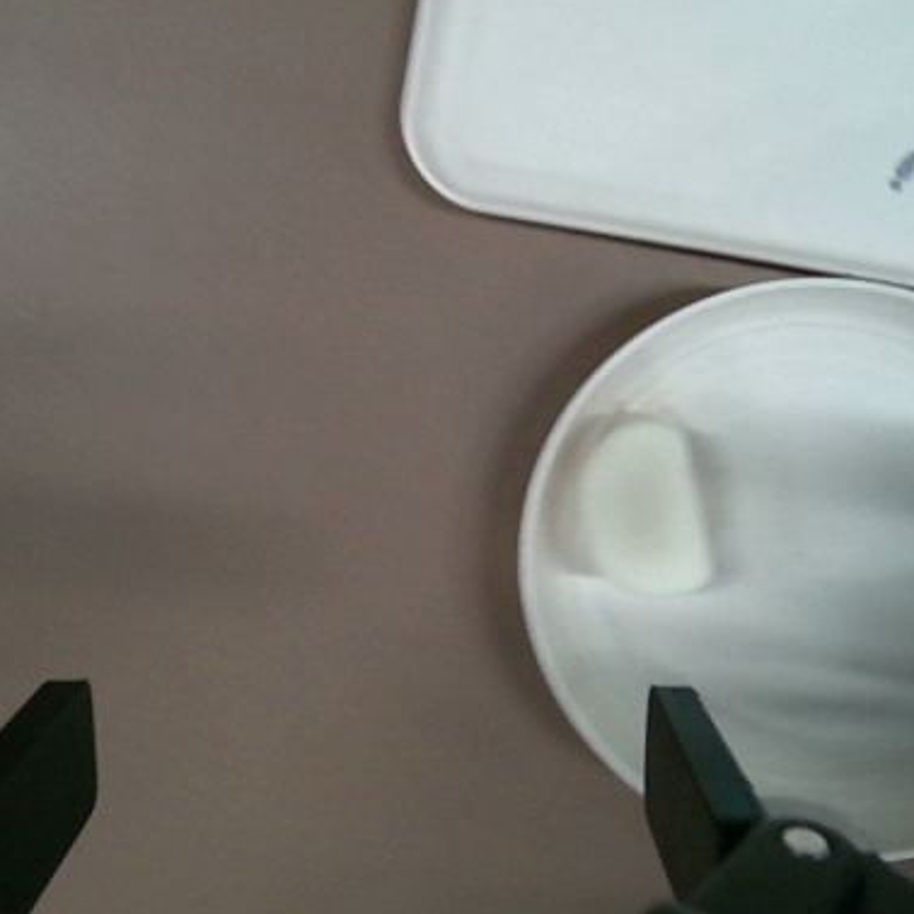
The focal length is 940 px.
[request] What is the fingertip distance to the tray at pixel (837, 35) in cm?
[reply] Approx. 31.9 cm.
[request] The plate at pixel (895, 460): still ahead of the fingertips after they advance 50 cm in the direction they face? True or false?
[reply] False.
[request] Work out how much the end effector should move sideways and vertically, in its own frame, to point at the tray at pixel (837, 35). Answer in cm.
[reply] Right 16.6 cm / up 17.8 cm.
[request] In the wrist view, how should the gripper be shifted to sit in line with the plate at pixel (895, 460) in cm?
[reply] Right 19.3 cm / up 1.5 cm.
